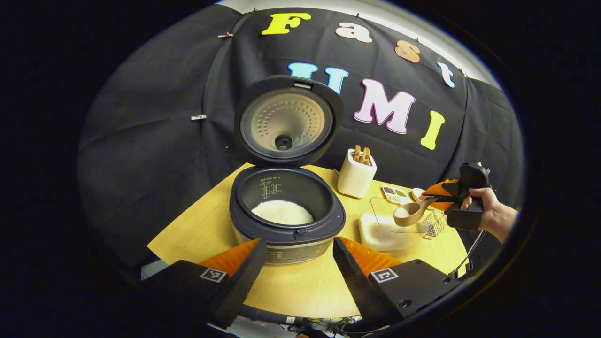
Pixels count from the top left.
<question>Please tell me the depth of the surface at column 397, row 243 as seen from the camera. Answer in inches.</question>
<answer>12.8 inches.</answer>
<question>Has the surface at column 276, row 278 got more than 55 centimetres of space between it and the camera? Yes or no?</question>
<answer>No.</answer>
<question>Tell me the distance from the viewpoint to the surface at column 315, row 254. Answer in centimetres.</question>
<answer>25.8 centimetres.</answer>
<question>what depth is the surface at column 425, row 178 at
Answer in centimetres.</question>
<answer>80.3 centimetres.</answer>
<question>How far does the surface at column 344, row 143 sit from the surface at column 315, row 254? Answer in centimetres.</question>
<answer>70.5 centimetres.</answer>
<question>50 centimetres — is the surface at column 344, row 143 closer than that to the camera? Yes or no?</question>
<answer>No.</answer>
